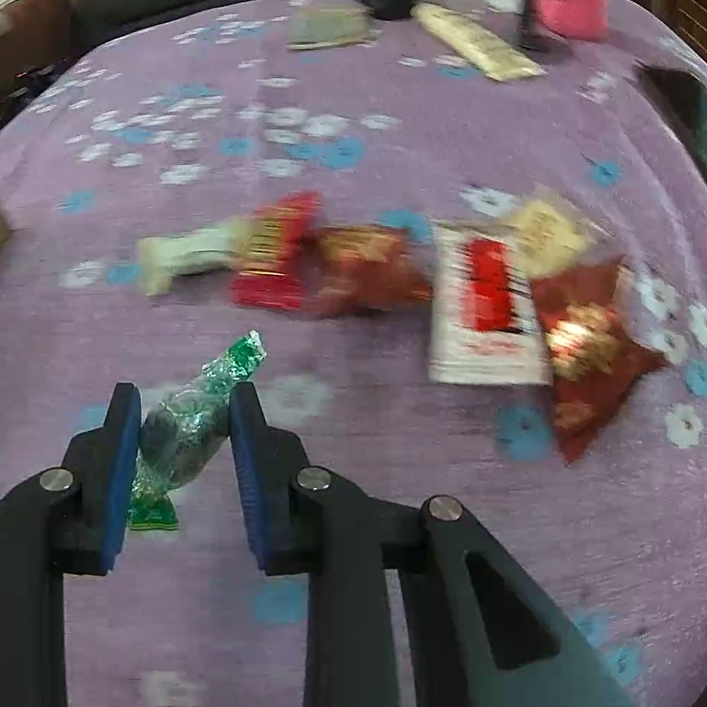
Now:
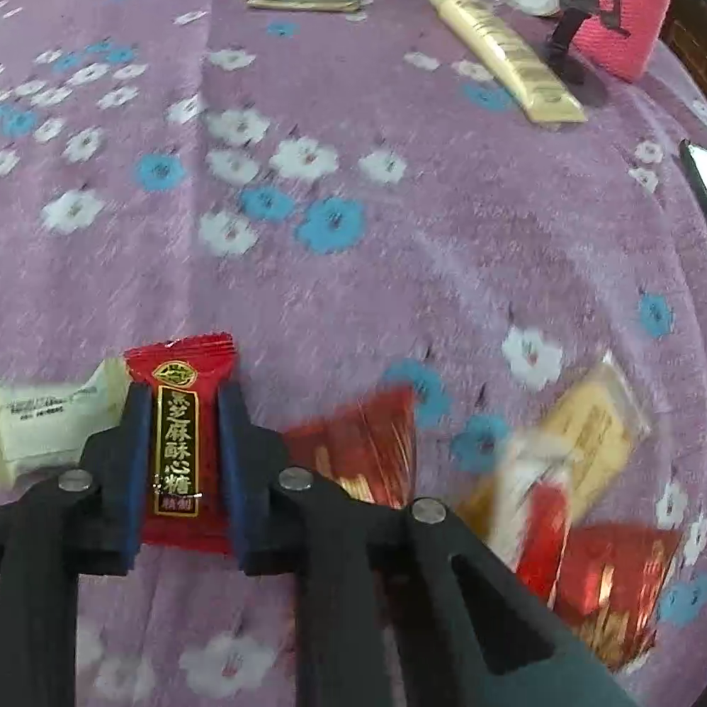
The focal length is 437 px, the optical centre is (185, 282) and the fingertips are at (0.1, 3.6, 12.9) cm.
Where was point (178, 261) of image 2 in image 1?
[251, 183]
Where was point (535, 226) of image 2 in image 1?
[491, 136]
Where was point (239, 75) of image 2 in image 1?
[284, 89]
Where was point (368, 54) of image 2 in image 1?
[373, 64]
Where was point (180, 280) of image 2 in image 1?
[253, 192]
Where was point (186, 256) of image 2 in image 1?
[256, 180]
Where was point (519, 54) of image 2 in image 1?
[483, 39]
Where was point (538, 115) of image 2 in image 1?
[497, 74]
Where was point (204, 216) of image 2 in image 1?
[265, 161]
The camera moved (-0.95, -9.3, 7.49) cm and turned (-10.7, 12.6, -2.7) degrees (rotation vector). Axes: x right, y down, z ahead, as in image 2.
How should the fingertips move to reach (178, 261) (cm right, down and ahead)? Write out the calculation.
Same point in image 1: (251, 183)
Lens distortion: small
Without the rotation = (251, 183) rotated by (10.7, -12.6, 2.7) degrees = (162, 95)
Disparity in y = 95 - 261 = -166 px
Pixels from centre = 95 - 282 = -187 px
Depth = (focal length · move down - pixels from centre · move ahead) / disparity = (437 · (-9.3) - (-187) · 7.49) / (-166) = (-4064.1 - (-1400.63)) / (-166) = -2663.47 / (-166) = 16.0 cm
Right of the camera = (x - centre x) · depth / focal length = (178 - 185) · 16.0 / 437 = -0.3 cm
Down from the camera = (y - centre y) · depth / focal length = (261 - 282) · 16.0 / 437 = -0.8 cm
Offset = (right, down, depth) - fingertips = (-0.3, -0.8, 16.0) - (0.1, 3.6, 12.9) = (-0.4, -4.4, 3.1) cm
Between the fingers? no
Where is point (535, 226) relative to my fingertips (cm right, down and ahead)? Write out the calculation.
Same point in image 1: (491, 136)
Lens distortion: too large to triangulate
Estimated depth ≈ 13.8 cm
Right of the camera ≈ 14.6 cm
Down from the camera ≈ -2.3 cm
Offset = (right, down, depth) - fingertips = (14.6, -2.3, 13.8) - (0.1, 3.6, 12.9) = (14.5, -5.9, 0.9) cm
Between the fingers? no
